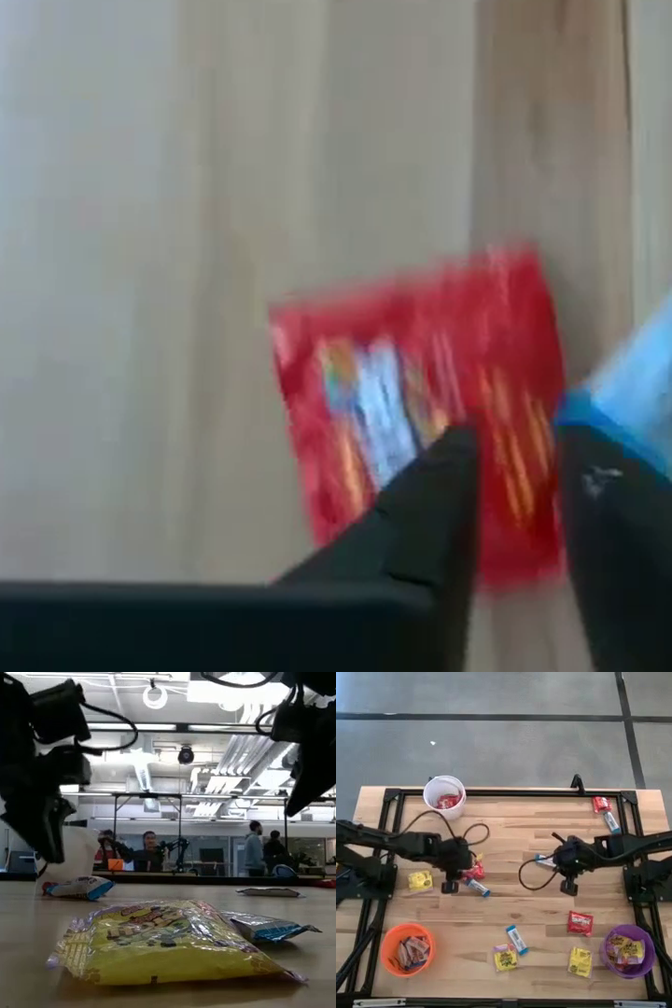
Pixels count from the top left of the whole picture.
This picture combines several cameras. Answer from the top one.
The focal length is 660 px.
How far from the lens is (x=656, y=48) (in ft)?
0.562

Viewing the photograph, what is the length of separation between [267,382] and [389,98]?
8.5cm

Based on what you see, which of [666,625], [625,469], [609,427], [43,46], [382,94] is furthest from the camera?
[43,46]

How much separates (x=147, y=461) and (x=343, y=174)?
9.1cm

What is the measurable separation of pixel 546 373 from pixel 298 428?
63 millimetres

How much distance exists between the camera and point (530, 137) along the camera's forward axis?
0.174m

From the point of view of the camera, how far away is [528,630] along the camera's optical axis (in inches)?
6.04

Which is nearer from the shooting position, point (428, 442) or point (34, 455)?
point (428, 442)

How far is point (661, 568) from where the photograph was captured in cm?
5.7

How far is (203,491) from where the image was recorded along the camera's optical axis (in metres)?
0.176

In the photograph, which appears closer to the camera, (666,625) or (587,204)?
(666,625)

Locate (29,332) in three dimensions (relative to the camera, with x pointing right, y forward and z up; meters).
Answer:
(-0.079, 0.193, 0.001)

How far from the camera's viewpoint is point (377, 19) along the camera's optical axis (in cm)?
18.9

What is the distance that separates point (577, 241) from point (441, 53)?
6.6cm

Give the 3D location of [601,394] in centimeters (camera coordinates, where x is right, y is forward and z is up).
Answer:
(6.1, 14.5, -1.4)

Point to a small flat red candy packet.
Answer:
(422,401)

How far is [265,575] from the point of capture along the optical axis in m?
0.169

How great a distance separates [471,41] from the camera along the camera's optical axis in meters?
0.183
